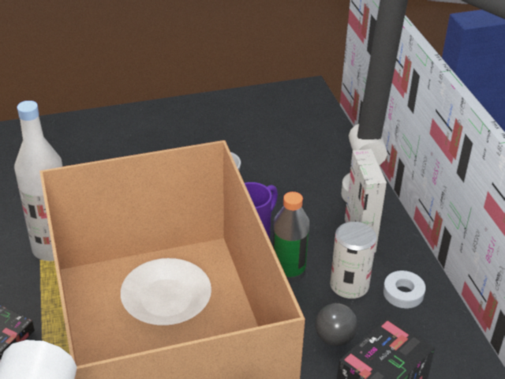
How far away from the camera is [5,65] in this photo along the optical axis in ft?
10.93

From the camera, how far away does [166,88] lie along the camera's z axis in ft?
10.60

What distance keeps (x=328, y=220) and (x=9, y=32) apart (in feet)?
7.76

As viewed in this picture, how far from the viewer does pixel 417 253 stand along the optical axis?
1.52m

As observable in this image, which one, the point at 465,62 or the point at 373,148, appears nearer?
the point at 373,148

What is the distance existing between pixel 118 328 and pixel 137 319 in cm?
3.4

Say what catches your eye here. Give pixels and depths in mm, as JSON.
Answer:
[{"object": "plate", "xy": [166, 291], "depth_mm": 1428}, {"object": "can", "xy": [353, 260], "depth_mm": 1370}]

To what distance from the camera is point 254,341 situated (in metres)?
1.11

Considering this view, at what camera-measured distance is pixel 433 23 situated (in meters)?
3.64

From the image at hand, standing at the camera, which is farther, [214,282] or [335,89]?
[335,89]

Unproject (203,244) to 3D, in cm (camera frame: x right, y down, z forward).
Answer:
(-8.8, 9.8, 152.2)

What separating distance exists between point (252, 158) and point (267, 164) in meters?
0.04

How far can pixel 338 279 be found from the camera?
1413mm

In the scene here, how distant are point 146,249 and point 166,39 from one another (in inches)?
84.40

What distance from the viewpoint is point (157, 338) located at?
135.7 centimetres

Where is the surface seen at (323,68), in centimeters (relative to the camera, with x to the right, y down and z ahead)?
(28.2, -47.8, 335.6)

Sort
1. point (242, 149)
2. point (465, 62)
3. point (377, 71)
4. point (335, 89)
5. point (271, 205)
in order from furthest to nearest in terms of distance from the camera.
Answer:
1. point (335, 89)
2. point (465, 62)
3. point (242, 149)
4. point (271, 205)
5. point (377, 71)

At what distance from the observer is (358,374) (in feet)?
3.91
